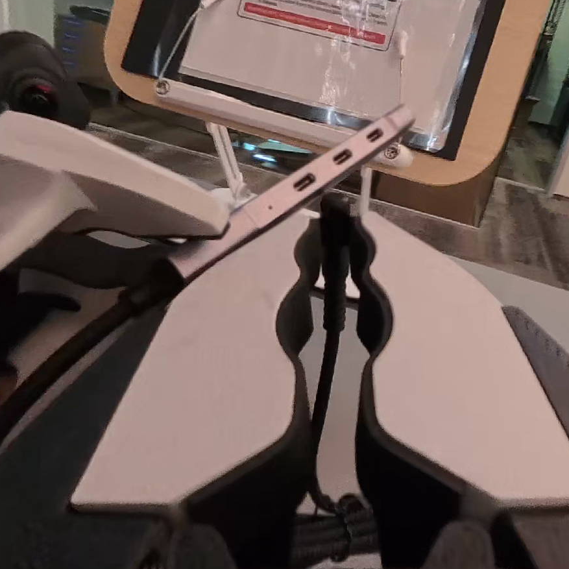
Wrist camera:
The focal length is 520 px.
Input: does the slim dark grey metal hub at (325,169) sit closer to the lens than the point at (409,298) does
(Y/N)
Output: N
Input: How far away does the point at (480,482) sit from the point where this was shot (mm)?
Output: roughly 66 millimeters
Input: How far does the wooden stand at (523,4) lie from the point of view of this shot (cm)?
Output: roughly 35.5 centimeters
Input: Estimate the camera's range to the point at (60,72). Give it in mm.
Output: roughly 220 millimeters
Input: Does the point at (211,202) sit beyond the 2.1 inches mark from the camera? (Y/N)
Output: Y
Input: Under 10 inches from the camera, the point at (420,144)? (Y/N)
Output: N
